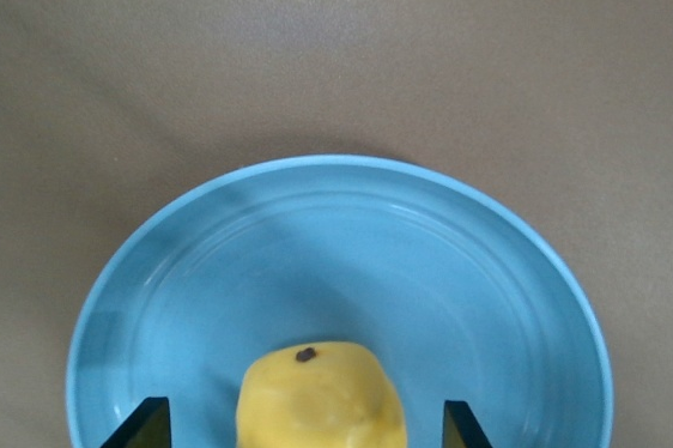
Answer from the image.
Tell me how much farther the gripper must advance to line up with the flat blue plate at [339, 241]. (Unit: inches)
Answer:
I'd say 0.5in.
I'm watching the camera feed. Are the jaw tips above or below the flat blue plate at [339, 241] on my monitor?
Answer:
In the picture, the jaw tips are below the flat blue plate at [339, 241].
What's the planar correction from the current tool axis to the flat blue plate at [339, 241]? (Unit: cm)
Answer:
It's 1.0cm to the right and 5.9cm up in the gripper's frame.
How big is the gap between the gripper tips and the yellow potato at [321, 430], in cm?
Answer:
That's about 2.6cm.
